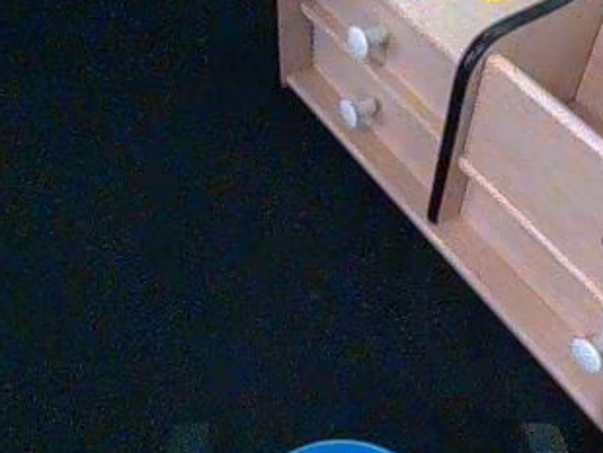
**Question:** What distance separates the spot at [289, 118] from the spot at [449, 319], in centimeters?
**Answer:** Straight line: 12.3 centimeters.

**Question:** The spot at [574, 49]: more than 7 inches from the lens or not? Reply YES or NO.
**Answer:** YES.

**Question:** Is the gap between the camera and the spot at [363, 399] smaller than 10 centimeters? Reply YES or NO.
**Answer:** NO.

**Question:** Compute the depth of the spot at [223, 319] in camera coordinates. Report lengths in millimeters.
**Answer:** That's 285 millimeters.

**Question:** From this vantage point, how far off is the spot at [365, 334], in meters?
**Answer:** Depth: 0.281 meters.

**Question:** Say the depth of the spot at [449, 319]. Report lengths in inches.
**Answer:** Approximately 11.2 inches.

